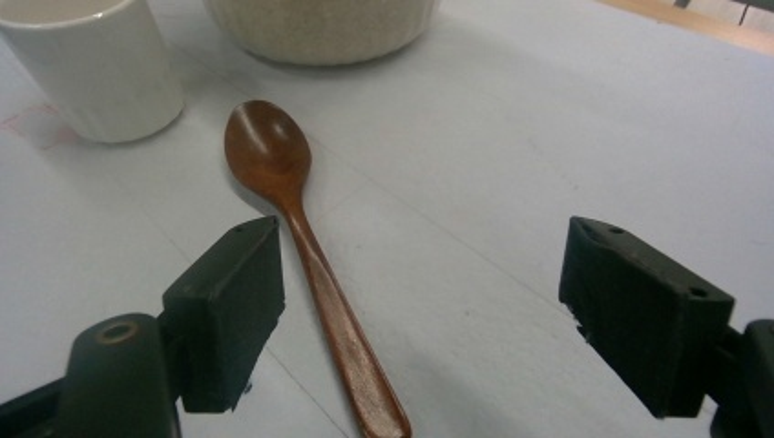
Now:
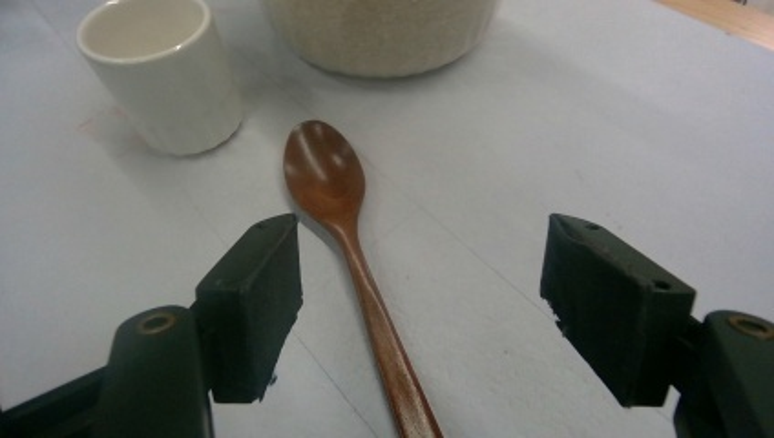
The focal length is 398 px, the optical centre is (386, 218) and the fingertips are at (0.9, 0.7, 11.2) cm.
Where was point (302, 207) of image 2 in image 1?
[245, 185]
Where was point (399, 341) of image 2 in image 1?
[350, 310]
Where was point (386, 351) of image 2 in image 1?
[334, 320]
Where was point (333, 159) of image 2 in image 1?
[278, 138]
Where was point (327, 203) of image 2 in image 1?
[272, 180]
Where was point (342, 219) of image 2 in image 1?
[286, 193]
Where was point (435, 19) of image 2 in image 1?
out of view
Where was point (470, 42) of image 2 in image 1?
[414, 28]
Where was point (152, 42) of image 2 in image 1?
[71, 11]
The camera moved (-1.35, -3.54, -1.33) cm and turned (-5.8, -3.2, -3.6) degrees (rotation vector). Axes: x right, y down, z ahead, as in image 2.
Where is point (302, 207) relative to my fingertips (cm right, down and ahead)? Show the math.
Same point in image 1: (245, 185)
Lens distortion: small
With the camera's turn undone = (245, 185) rotated by (5.8, 3.2, 3.6) degrees = (271, 137)
Parallax in y = 137 - 207 = -70 px
Pixels from centre = 137 - 218 = -81 px
Depth = (focal length * move down - pixels from centre * move ahead) / parallax = (398 * (-3.54) - (-81) * (-1.33)) / (-70) = (-1408.92 - 107.73) / (-70) = -1516.65 / (-70) = 21.7 cm
Right of the camera = (x - centre x) * depth / focal length = (302 - 386) * 21.7 / 398 = -4.6 cm
Down from the camera = (y - centre y) * depth / focal length = (207 - 218) * 21.7 / 398 = -0.6 cm
Offset = (right, down, depth) - fingertips = (-4.6, -0.6, 21.7) - (0.9, 0.7, 11.2) = (-5.5, -1.3, 10.5) cm
Is that point where the fingertips would close? no
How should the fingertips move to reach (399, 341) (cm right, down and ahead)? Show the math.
Same point in image 1: (350, 310)
Lens distortion: small
With the camera's turn undone = (350, 310) rotated by (5.8, 3.2, 3.6) degrees = (368, 266)
Parallax in y = 266 - 341 = -75 px
Pixels from centre = 266 - 218 = 48 px
Depth = (focal length * move down - pixels from centre * move ahead) / parallax = (398 * (-3.54) - 48 * (-1.33)) / (-75) = (-1408.92 - (-63.84)) / (-75) = -1345.08 / (-75) = 17.9 cm
Right of the camera = (x - centre x) * depth / focal length = (399 - 386) * 17.9 / 398 = 0.6 cm
Down from the camera = (y - centre y) * depth / focal length = (341 - 218) * 17.9 / 398 = 5.5 cm
Offset = (right, down, depth) - fingertips = (0.6, 5.5, 17.9) - (0.9, 0.7, 11.2) = (-0.3, 4.8, 6.7) cm
Is that point where the fingertips would close? no
